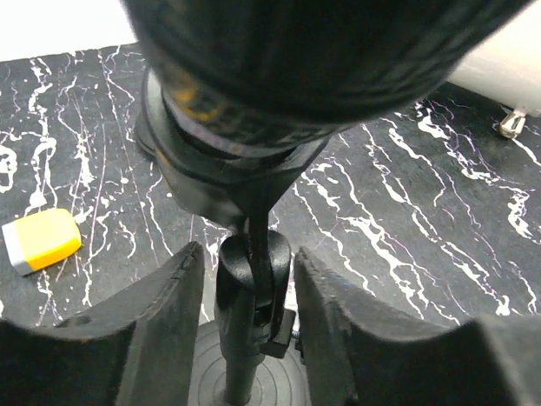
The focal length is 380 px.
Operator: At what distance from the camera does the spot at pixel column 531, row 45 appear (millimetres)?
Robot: about 369 millimetres
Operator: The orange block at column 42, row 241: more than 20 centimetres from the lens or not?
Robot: yes
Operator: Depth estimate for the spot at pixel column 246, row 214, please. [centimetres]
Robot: about 9.4 centimetres
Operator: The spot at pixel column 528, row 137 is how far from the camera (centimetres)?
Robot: about 47.6 centimetres
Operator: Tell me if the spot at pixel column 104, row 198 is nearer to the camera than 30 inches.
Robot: yes
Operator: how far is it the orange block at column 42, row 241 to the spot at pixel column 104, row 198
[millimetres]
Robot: about 72 millimetres
